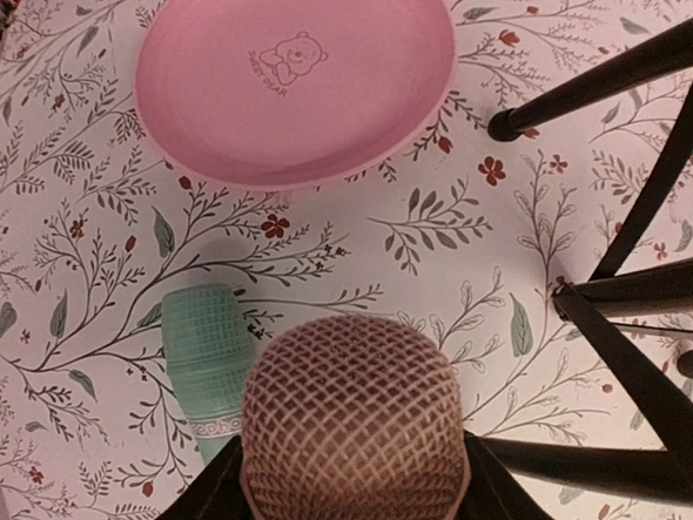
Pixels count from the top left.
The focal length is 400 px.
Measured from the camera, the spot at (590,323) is 132 mm away.
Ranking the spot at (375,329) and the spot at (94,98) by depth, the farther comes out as the spot at (94,98).
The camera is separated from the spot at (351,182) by 220 mm.
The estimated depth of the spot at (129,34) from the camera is 247 mm.
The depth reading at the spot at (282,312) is 211 mm.
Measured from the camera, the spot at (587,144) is 218 mm away.
